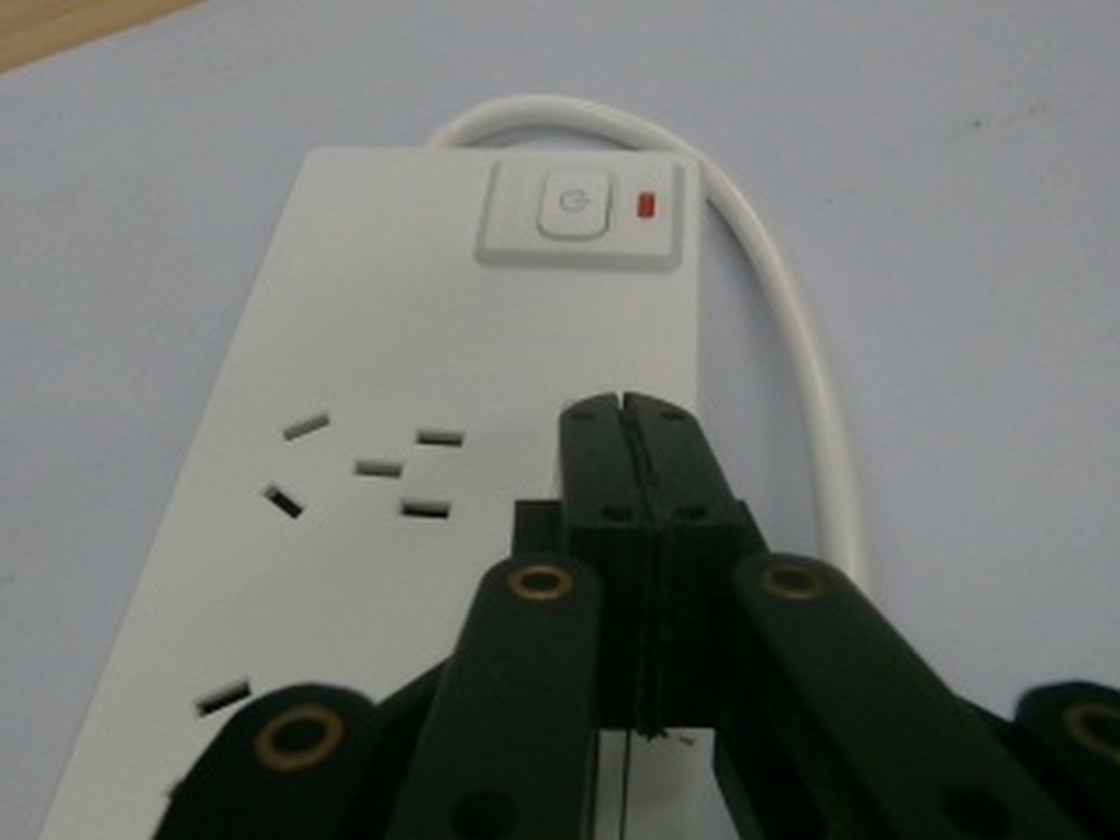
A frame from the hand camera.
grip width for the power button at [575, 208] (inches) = 0.5
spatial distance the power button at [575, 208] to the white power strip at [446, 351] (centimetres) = 3.9
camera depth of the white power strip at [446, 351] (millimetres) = 135
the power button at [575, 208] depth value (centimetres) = 14.6
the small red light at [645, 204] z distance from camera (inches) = 5.7
